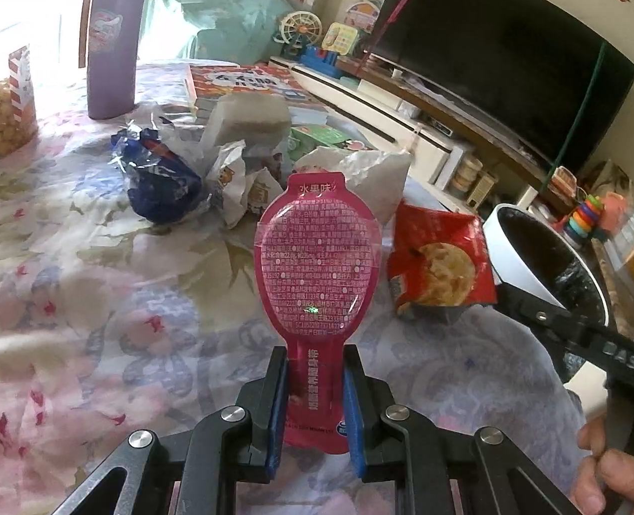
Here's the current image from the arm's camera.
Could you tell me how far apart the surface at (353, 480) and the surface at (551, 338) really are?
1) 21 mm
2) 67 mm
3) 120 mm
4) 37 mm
3

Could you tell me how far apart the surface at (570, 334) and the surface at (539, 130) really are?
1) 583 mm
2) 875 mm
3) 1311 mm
3

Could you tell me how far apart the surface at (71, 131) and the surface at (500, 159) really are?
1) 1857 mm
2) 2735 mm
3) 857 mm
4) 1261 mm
4

